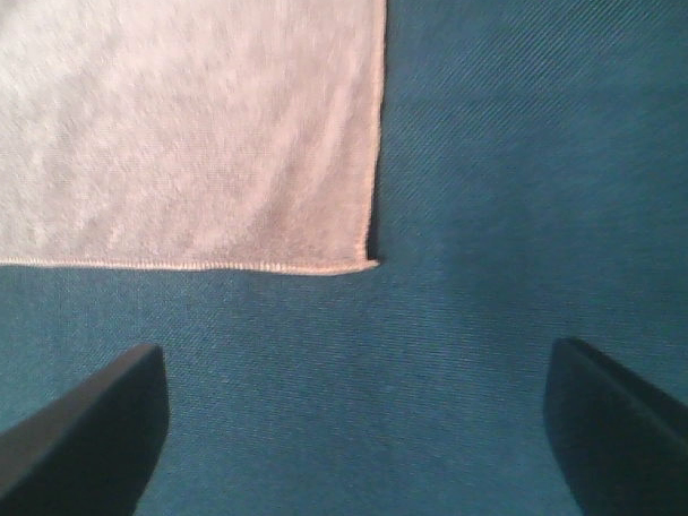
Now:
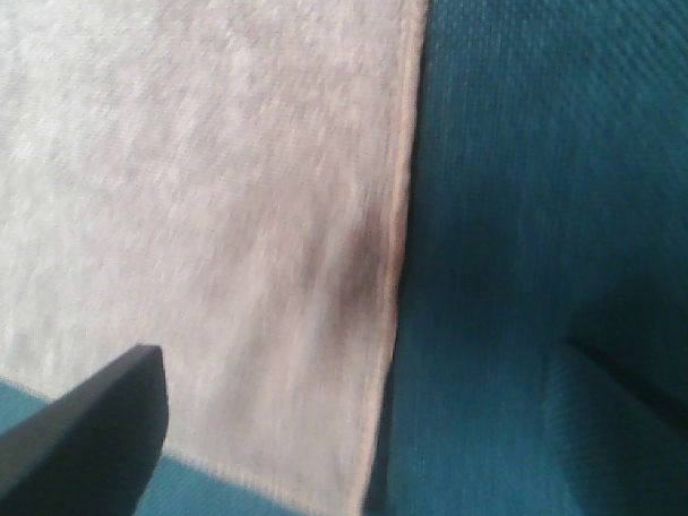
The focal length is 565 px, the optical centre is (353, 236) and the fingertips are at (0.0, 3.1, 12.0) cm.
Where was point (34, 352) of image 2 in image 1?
[101, 232]
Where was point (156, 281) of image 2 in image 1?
[215, 149]
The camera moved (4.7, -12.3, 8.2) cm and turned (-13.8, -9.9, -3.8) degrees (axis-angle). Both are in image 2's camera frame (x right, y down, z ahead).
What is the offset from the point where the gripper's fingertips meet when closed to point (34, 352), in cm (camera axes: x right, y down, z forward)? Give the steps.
In image 1: (101, 232)
Lens distortion: small
With the camera's turn undone = (101, 232) rotated by (13.8, 9.9, 3.8) degrees = (210, 84)
Parallax in y = 84 − 352 = -268 px
Pixels from centre = 84 − 236 = -152 px
Depth = (focal length × move down − pixels from centre × move ahead) ÷ parallax = (565 × (-12.3) − (-152) × 8.2) ÷ (-268) = (-6949.5 − (-1246.4)) ÷ (-268) = -5703.1 ÷ (-268) = 21.3 cm
Right of the camera = (x − centre x) × depth ÷ focal length = (34 − 353) × 21.3 ÷ 565 = -12.0 cm
Down from the camera = (y − centre y) × depth ÷ focal length = (352 − 236) × 21.3 ÷ 565 = 4.4 cm
From the fingertips = (right, down, depth) − fingertips = (-12.0, 4.4, 21.3) − (0.0, 3.1, 12.0) = (-12.0, 1.3, 9.3) cm
Between the fingers? no
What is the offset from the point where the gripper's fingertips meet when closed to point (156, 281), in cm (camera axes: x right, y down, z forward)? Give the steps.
In image 1: (215, 149)
Lens distortion: small
With the camera's turn undone = (215, 149) rotated by (13.8, 9.9, 3.8) degrees = (320, -1)
Parallax in y = -1 − 281 = -282 px
Pixels from centre = -1 − 236 = -237 px
Depth = (focal length × move down − pixels from centre × move ahead) ÷ parallax = (565 × (-12.3) − (-237) × 8.2) ÷ (-282) = (-6949.5 − (-1943.4)) ÷ (-282) = -5006.1 ÷ (-282) = 17.8 cm
Right of the camera = (x − centre x) × depth ÷ focal length = (156 − 353) × 17.8 ÷ 565 = -6.2 cm
Down from the camera = (y − centre y) × depth ÷ focal length = (281 − 236) × 17.8 ÷ 565 = 1.4 cm
From the fingertips = (right, down, depth) − fingertips = (-6.2, 1.4, 17.8) − (0.0, 3.1, 12.0) = (-6.2, -1.7, 5.8) cm
Between the fingers? no
